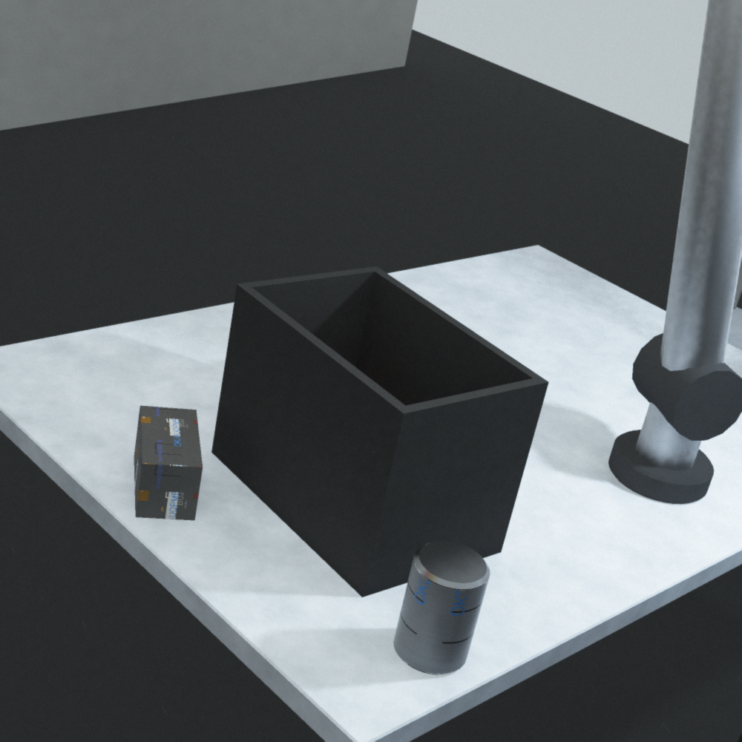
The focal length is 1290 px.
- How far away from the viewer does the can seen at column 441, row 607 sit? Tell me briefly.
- Its depth is about 120 centimetres.
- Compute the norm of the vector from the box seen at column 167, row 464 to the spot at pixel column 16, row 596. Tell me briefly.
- Estimated: 108 centimetres.
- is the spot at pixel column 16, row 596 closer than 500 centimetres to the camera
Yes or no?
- yes
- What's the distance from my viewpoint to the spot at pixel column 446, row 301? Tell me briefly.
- 206 centimetres, roughly.
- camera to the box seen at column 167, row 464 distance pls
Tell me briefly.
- Depth: 135 centimetres.
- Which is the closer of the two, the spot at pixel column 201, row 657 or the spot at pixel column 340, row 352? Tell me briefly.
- The spot at pixel column 340, row 352 is closest.
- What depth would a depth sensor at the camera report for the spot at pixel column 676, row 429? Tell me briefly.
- The depth is 158 centimetres.
